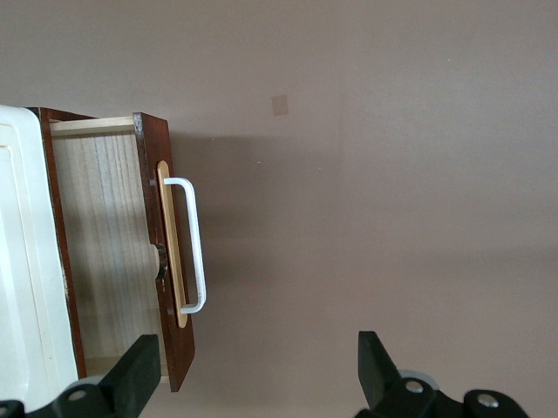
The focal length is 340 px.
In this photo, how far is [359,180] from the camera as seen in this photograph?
1.753ft

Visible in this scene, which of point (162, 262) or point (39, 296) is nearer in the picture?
point (39, 296)

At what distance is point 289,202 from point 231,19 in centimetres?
28.8

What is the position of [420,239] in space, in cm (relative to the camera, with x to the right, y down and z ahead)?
(22.6, 4.1, 54.7)

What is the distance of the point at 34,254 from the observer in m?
0.329

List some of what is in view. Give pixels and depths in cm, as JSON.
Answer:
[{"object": "white moulded lid", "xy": [22, 261], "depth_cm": 31.5}]

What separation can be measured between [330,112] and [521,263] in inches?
15.60

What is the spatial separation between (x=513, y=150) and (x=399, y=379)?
1.763ft

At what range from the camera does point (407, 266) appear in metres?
0.556

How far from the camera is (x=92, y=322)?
433mm

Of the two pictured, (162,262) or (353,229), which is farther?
(353,229)

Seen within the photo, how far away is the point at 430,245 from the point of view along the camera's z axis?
0.548m

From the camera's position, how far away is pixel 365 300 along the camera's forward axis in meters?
0.571

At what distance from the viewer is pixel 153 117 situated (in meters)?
0.387

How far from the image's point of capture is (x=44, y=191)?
344 mm

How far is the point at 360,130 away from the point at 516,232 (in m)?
0.301

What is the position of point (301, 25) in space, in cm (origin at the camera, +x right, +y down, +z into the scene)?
(2.9, -27.8, 49.7)

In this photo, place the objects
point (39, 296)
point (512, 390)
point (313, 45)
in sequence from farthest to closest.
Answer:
1. point (512, 390)
2. point (313, 45)
3. point (39, 296)
